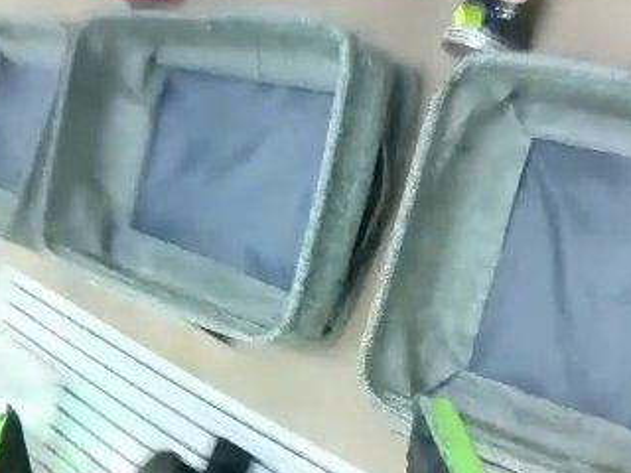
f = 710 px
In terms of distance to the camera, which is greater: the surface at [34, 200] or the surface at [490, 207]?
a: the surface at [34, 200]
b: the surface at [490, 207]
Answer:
a: the surface at [34, 200]
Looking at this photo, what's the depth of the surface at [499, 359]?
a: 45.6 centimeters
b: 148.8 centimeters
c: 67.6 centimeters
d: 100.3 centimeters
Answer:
a: 45.6 centimeters
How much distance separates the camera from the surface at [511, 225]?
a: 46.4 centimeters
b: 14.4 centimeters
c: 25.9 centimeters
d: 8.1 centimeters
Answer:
a: 46.4 centimeters
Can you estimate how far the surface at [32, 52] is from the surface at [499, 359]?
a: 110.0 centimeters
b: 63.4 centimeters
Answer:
b: 63.4 centimeters
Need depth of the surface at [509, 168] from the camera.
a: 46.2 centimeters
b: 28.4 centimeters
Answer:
a: 46.2 centimeters
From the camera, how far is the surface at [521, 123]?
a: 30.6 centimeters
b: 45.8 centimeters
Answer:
b: 45.8 centimeters
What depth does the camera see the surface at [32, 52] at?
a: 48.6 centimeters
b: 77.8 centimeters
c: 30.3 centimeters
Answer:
b: 77.8 centimeters
